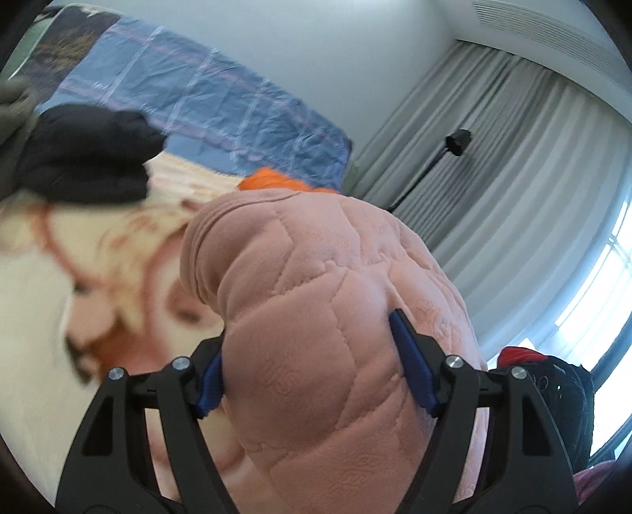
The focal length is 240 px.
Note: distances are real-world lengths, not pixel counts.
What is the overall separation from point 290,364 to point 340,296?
0.036m

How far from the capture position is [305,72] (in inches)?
42.67

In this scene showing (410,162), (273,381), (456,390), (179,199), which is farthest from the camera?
(410,162)

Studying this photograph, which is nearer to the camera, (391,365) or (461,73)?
(391,365)

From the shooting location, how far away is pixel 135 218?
258 millimetres

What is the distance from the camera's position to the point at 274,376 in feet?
0.283

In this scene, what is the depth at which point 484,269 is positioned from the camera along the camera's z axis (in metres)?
1.048

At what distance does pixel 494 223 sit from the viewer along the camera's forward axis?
1.033 meters

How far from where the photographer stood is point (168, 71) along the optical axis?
63.7cm

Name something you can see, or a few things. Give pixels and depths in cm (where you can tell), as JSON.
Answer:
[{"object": "sheet", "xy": [221, 99], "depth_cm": 83.7}, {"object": "curtains", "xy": [514, 166], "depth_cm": 94.8}, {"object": "blanket", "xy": [36, 301]}]

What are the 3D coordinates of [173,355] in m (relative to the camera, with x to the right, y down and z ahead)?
(-0.132, 0.094, 0.179)

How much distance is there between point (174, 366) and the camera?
72 millimetres

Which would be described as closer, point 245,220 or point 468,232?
point 245,220

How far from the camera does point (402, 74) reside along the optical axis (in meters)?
1.322

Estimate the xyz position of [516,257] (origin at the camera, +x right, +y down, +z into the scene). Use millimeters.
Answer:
(1015, 25, 925)

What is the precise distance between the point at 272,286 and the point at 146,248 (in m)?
0.235

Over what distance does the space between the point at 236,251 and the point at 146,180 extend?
0.886 feet

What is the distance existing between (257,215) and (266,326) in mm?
60
